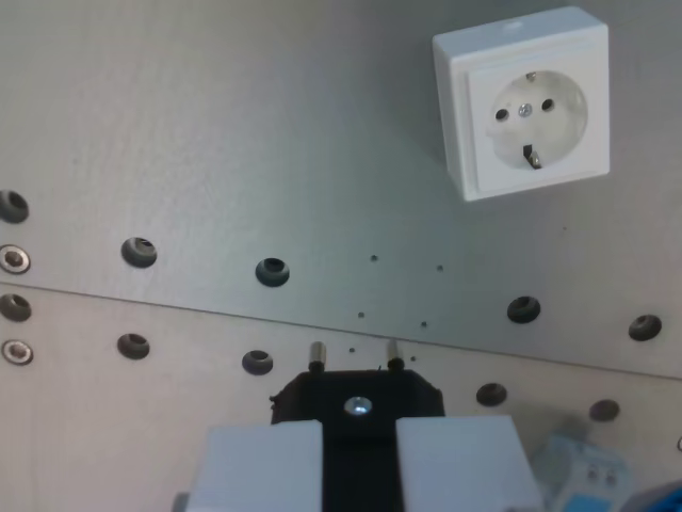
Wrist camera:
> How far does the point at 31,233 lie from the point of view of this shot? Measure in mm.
I'd estimate 338 millimeters.
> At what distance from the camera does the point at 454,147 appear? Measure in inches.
Close to 10.9 inches.
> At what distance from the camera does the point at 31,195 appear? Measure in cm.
It's roughly 32.8 centimeters from the lens.
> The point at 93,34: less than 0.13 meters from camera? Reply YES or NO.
NO
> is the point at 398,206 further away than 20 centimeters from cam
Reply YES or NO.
YES
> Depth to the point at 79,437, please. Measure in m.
That's 0.400 meters.
